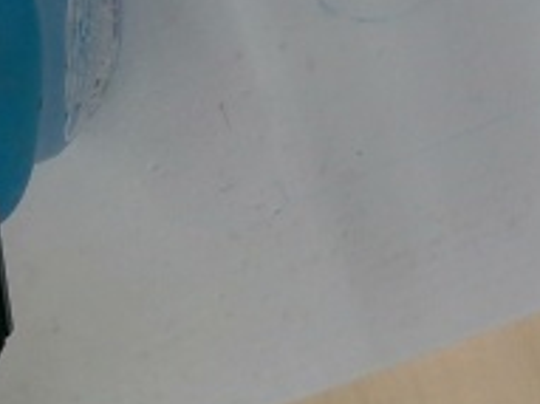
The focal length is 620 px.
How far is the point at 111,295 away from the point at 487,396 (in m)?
0.241

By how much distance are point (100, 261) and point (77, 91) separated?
142 mm

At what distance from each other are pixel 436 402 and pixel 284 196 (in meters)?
0.171

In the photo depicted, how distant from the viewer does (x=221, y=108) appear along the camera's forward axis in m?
0.316

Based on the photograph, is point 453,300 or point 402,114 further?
point 453,300

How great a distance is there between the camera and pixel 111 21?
0.878 feet

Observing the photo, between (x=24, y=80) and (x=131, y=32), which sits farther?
(x=131, y=32)

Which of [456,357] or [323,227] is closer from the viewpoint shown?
[323,227]

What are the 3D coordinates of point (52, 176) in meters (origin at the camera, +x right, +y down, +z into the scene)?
(-0.116, -0.014, 0.319)

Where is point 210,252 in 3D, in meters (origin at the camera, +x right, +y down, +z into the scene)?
(-0.034, 0.028, 0.343)

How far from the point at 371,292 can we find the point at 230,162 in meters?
0.113

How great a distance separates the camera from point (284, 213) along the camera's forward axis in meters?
0.339

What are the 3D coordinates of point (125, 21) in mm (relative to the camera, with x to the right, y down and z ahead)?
(-71, -89, 295)

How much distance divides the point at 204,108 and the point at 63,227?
10.2 centimetres

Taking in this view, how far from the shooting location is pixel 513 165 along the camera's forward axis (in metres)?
0.343

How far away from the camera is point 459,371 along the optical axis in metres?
0.389

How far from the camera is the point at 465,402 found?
1.305 feet

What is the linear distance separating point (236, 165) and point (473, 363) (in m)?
0.194

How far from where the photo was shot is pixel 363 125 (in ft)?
1.070

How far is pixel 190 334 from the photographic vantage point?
0.359m

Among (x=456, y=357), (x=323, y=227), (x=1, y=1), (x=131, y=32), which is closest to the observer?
(x=1, y=1)

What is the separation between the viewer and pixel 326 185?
336 millimetres

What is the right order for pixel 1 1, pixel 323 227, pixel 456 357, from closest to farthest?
1. pixel 1 1
2. pixel 323 227
3. pixel 456 357
